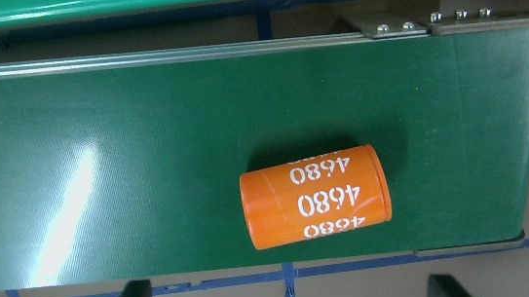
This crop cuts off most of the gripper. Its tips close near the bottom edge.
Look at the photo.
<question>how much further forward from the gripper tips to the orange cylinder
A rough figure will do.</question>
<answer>Looks like 92 mm.</answer>
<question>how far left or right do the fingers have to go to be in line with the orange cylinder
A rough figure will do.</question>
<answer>Maybe 33 mm to the right.</answer>
